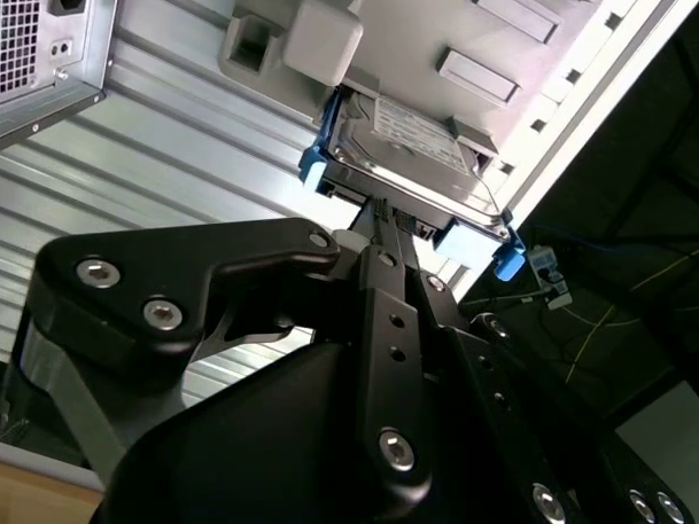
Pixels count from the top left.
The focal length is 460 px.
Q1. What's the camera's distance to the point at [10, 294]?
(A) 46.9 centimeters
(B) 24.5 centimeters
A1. A

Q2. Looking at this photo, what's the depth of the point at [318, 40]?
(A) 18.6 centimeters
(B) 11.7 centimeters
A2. A

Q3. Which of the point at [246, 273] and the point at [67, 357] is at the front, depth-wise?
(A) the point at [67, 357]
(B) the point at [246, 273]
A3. A

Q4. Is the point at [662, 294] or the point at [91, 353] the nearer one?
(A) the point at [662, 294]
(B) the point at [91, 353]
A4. B

